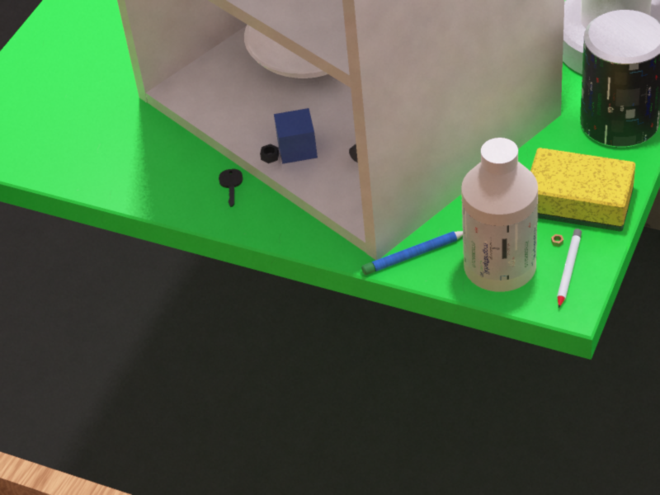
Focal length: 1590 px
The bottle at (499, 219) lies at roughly 1.3m from the camera.
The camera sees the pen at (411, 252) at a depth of 1.4m.
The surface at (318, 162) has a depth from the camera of 1.5m.
